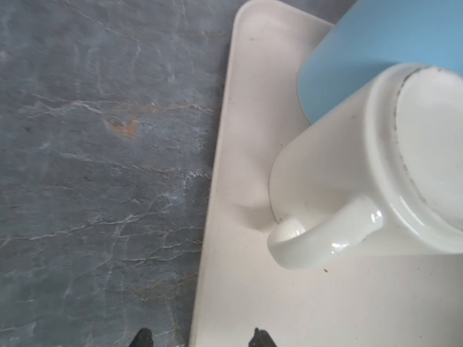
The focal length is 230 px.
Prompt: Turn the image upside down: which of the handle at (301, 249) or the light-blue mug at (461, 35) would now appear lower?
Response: the light-blue mug

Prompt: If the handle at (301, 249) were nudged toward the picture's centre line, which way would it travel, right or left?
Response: left

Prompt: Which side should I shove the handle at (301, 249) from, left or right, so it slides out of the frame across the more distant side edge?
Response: right

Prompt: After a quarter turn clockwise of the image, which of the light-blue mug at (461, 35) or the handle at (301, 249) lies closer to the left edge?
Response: the handle

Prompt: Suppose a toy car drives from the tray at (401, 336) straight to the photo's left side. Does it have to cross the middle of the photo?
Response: yes

